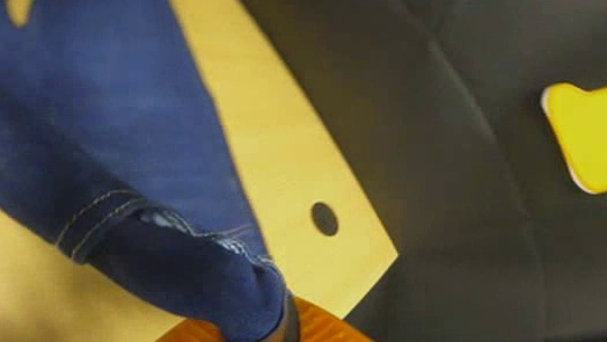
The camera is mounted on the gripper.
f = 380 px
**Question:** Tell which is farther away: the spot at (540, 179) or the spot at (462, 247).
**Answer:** the spot at (462, 247)

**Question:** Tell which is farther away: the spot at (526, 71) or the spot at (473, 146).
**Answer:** the spot at (473, 146)

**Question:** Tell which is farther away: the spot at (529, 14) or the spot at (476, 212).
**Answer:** the spot at (476, 212)

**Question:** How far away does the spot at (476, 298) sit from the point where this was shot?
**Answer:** 0.432m

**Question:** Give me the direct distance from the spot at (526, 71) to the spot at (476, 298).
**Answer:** 0.326m

